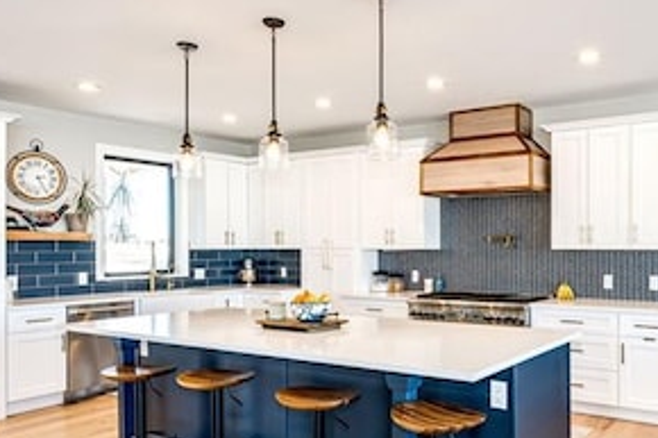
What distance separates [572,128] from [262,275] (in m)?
4.22

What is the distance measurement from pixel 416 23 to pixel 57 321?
3.85 meters

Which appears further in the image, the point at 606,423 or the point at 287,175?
the point at 287,175

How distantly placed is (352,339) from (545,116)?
3.24 metres

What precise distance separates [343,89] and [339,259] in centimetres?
200

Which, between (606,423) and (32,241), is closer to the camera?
(606,423)

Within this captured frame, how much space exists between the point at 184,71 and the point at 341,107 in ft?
4.78

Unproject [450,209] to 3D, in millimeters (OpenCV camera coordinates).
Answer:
(1224, -85, 5689)

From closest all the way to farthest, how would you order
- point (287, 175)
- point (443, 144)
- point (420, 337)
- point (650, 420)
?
point (420, 337)
point (650, 420)
point (443, 144)
point (287, 175)

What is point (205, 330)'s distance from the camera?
3.42 meters

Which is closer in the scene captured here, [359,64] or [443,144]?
[359,64]

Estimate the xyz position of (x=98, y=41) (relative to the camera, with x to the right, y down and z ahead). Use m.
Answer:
(-1.31, -1.05, 4.03)

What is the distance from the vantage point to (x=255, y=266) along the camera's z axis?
747cm

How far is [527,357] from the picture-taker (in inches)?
92.1

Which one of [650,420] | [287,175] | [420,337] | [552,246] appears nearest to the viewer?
[420,337]

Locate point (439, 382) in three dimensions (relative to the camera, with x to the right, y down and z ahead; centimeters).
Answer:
(53, 77, 269)

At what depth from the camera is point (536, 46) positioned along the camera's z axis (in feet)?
11.7

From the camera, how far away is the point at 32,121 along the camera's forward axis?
5.85m

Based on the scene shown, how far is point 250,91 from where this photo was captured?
5.07 m

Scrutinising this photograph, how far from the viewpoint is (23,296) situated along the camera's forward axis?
18.6 feet

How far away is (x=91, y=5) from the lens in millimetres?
3440

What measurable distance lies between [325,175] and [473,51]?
290cm

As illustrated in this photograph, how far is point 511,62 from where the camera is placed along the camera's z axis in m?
3.91
